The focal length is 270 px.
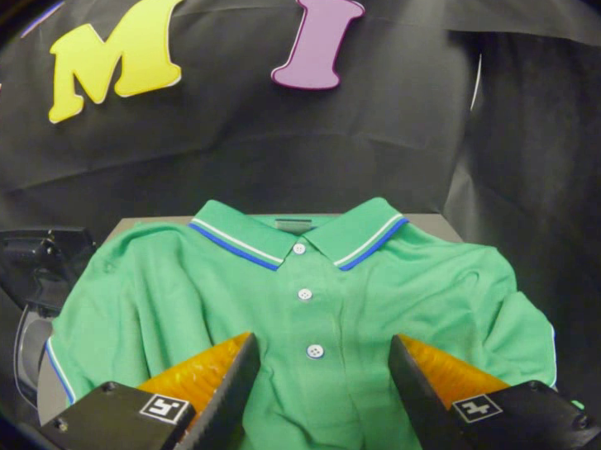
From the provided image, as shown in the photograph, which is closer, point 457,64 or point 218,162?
point 457,64

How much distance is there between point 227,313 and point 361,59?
56.8cm

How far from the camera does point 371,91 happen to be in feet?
1.574

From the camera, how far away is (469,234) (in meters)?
0.485

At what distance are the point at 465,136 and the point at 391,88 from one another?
0.196 metres

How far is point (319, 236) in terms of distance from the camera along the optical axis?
7.65 inches

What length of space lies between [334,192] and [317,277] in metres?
0.500

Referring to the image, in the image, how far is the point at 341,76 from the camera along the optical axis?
0.467m

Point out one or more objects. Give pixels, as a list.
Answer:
- green polo shirt (319, 310)

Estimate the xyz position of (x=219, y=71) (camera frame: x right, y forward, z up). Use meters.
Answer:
(-0.173, 0.434, 0.359)

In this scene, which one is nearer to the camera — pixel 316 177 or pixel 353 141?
pixel 353 141

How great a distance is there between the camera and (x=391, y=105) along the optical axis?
48.5 cm

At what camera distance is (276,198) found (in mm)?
677

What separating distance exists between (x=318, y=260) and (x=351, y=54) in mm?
513

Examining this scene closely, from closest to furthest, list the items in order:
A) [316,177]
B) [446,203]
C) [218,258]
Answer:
[218,258] < [446,203] < [316,177]

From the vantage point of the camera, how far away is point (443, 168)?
1.723 feet

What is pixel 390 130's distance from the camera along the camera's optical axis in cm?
51.7

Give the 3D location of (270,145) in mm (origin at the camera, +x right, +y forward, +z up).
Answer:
(-70, 578, 206)
